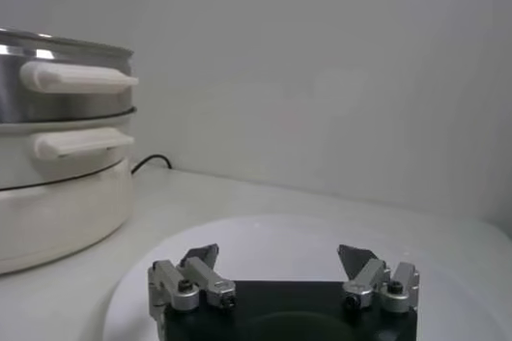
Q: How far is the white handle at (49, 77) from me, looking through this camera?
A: 0.250 metres.
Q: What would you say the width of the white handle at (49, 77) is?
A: 0.024 metres.
